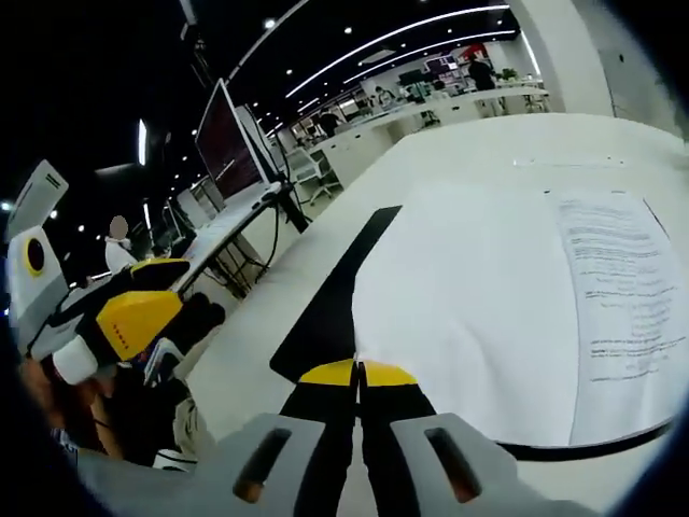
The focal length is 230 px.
(1) The spot at pixel (237, 194): less than 30 cm from camera?
A) Yes
B) No
Solution: B
(2) Estimate how far from the lens the page near (463, 303) is.
A) 11.7 cm
B) 18.1 cm
C) 4.9 cm
D) 7.6 cm
Solution: B
(3) How far off is the page near (463, 303) from the spot at pixel (289, 413)?
A) 16.9 cm
B) 9.6 cm
Solution: A
(4) I need to know which is nearer the camera, the spot at pixel (237, 353) or the spot at pixel (395, 191).
A) the spot at pixel (395, 191)
B) the spot at pixel (237, 353)
Solution: B
(5) Not the pixel distance, the real one: how far is the spot at pixel (405, 331) from the spot at pixel (237, 353)?
A) 52.5 cm
B) 114.0 cm
C) 24.2 cm
D) 247.4 cm
Solution: C
(6) How much more depth does the spot at pixel (524, 257) have than the spot at pixel (289, 413)?
A) 11.3 cm
B) 4.1 cm
C) 2.5 cm
D) 6.8 cm
Solution: A
(7) Depth reading at the spot at pixel (405, 331)?
A) 30.4 cm
B) 19.1 cm
C) 12.0 cm
Solution: B
